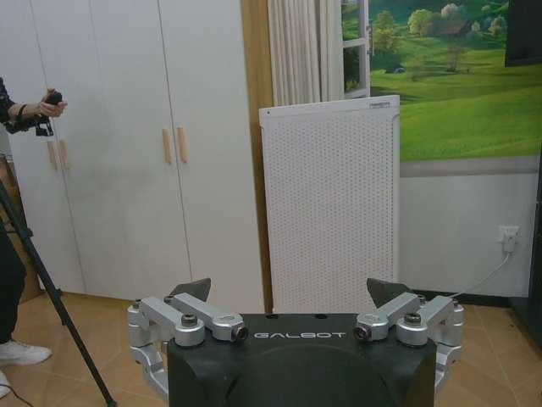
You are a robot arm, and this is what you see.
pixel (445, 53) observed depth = 158.2 centimeters
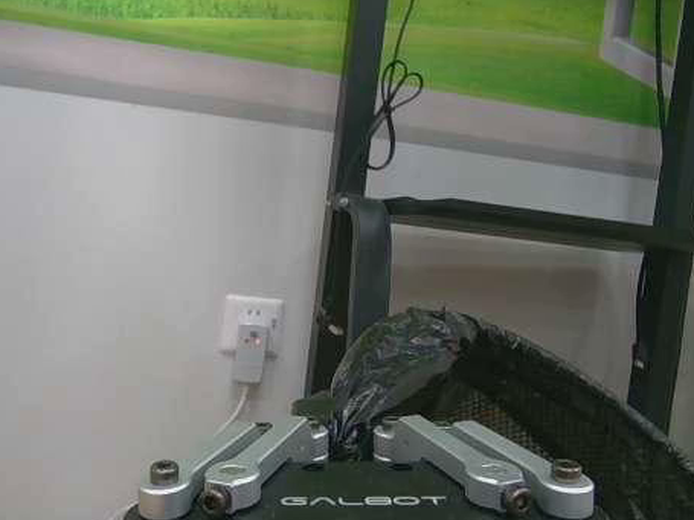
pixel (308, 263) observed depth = 90.8 centimeters
